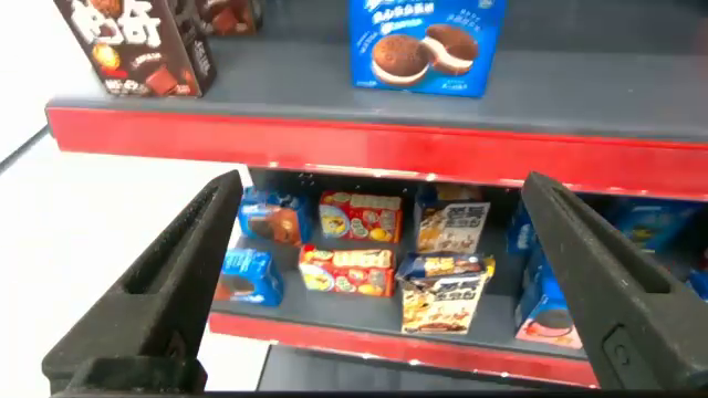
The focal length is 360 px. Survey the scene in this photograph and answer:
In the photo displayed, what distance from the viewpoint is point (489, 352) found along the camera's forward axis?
21.81 inches

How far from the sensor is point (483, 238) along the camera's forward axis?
26.54 inches

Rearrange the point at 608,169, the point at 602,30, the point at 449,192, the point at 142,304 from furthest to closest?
the point at 449,192 → the point at 602,30 → the point at 608,169 → the point at 142,304

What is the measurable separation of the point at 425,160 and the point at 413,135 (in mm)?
23

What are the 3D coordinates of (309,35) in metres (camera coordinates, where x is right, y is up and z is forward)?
(-0.048, 0.180, 0.387)

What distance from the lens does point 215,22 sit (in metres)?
0.39

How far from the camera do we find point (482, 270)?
1.523 ft

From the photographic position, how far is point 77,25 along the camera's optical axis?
272 mm

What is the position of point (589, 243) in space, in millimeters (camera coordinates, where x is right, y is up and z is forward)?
(60, -10, 92)

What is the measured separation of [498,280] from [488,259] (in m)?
0.17

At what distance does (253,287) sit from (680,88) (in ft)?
1.84

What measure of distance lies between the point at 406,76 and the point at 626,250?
233 mm

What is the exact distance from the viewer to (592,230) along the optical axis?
0.10 m

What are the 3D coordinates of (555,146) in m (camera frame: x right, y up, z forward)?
(0.146, 0.041, 0.260)

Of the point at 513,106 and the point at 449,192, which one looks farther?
the point at 449,192

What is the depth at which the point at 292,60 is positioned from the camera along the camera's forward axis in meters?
0.35

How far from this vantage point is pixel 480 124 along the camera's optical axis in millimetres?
267

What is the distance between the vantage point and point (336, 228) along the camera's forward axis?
2.228 ft

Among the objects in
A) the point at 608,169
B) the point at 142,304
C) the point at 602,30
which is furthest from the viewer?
the point at 602,30

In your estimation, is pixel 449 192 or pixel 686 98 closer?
pixel 686 98

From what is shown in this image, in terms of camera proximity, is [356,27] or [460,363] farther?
[460,363]

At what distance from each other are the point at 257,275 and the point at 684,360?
0.54m

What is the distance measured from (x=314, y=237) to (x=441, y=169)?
449 mm
